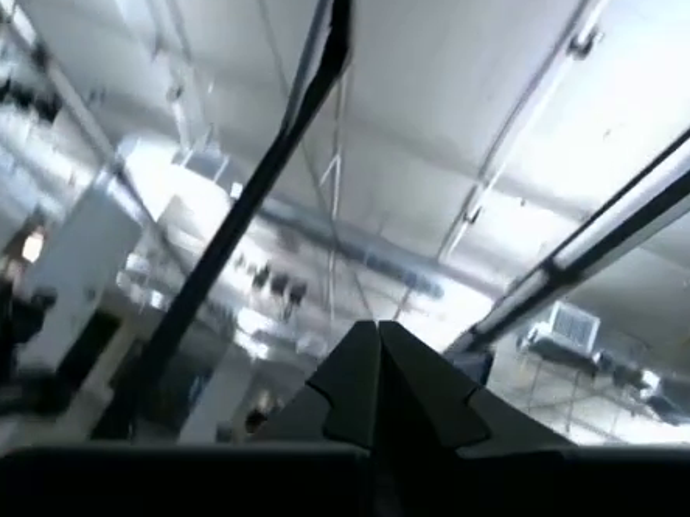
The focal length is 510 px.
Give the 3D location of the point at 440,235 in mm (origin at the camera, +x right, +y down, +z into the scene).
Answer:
(584, -143, 3129)

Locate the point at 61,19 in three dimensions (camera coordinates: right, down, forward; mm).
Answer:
(-1609, -1357, 2787)

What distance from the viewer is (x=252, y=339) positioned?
4.456 metres

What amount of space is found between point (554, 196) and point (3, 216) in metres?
4.570

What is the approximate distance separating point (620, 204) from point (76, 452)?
184.0 cm

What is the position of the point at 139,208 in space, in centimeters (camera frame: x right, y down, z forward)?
(-176.1, -42.4, 425.6)

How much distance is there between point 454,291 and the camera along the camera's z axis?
3.495 meters

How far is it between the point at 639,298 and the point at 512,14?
192.2cm

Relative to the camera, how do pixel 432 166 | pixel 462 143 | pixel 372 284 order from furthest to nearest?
pixel 372 284, pixel 432 166, pixel 462 143

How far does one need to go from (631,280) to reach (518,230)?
67.7 centimetres

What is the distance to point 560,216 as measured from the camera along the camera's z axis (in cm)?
250.1

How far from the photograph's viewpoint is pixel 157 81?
294.0cm

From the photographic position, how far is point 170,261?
4.798 m

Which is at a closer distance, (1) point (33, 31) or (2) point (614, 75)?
(2) point (614, 75)

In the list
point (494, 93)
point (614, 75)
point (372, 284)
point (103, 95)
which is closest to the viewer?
point (614, 75)

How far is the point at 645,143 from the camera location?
1.926 metres

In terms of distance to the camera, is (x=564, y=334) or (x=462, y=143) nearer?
(x=462, y=143)

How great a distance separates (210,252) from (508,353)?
3.475 metres

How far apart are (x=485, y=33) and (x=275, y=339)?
10.956 feet

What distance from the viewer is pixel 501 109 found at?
6.797ft

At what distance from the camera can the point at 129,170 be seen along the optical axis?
12.769 feet

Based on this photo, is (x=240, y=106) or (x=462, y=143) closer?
(x=462, y=143)

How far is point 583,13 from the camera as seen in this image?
62.73 inches
